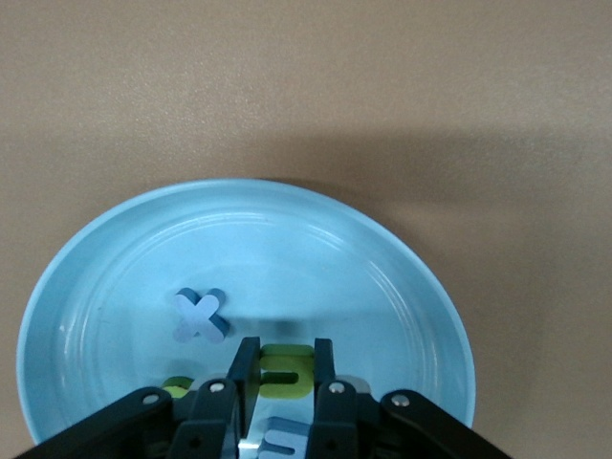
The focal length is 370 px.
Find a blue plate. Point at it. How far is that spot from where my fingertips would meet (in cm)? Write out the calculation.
Where the fingertips would meet: pixel (285, 373), depth ≈ 16.4 cm
Blue plate: pixel (307, 270), depth ≈ 16.7 cm
Ahead = object depth − fingertip depth = 16.7 − 16.4 = 0.3 cm
Right of the fingertips ≈ 1.0 cm
Down from the fingertips ≈ -4.6 cm
Straight-line distance = √(ahead² + right² + down²) = √(0.3² + 1.0² + (-4.6)²) = 4.7 cm
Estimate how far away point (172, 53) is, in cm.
15.3
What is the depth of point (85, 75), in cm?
15.5
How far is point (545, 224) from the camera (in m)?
0.165
